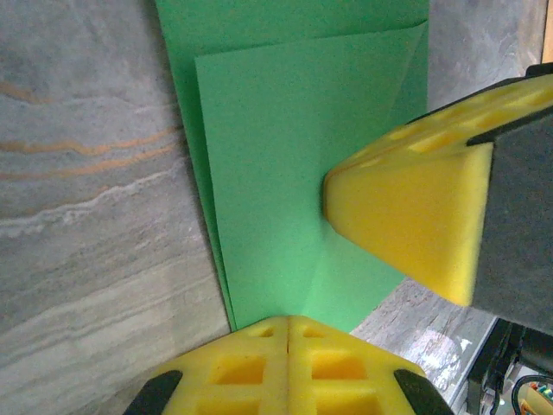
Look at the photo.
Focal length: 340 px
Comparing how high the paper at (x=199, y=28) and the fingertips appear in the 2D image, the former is higher.
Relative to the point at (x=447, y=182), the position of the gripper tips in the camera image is lower.
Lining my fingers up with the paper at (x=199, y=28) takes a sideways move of 1.6 cm to the left.
